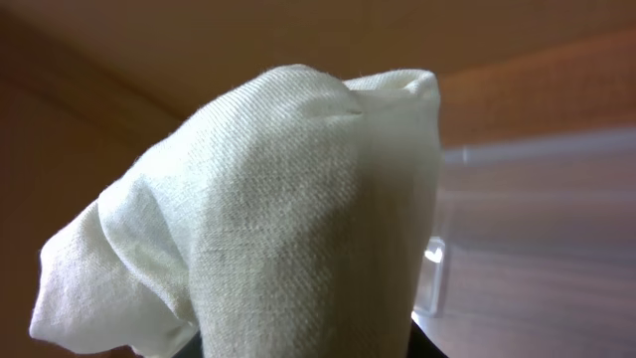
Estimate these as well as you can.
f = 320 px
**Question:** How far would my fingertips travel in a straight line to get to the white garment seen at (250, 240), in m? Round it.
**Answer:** 0.04 meters

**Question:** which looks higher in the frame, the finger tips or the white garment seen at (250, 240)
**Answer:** the white garment seen at (250, 240)

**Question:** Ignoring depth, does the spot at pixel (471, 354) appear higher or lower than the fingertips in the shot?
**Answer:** lower

